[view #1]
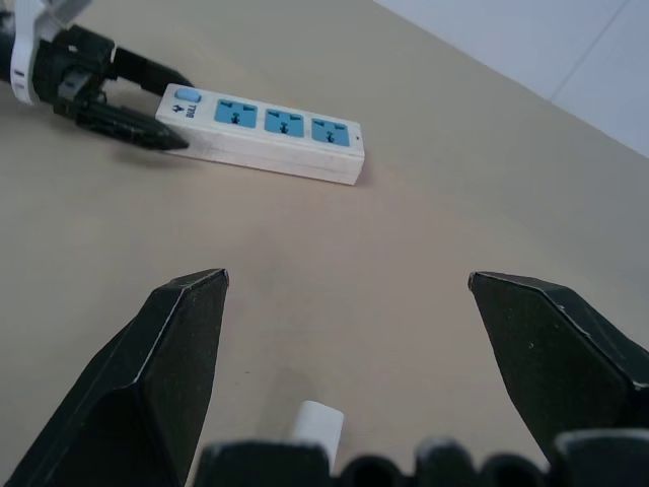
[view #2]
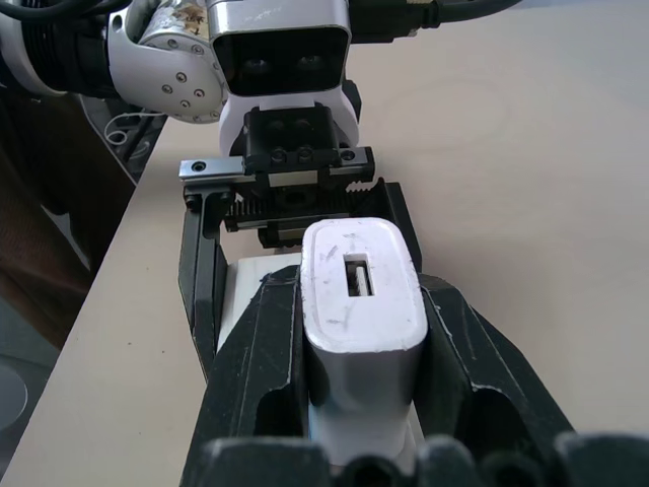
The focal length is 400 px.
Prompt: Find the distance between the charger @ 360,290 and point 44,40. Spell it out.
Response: ten inches

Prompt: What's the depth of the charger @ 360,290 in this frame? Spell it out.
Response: three inches

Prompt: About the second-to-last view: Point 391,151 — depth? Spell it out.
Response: sixteen inches

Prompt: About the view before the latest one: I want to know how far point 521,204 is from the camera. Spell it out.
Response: sixteen inches

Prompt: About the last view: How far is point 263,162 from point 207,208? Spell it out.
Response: one inch

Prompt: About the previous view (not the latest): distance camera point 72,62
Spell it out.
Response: eleven inches

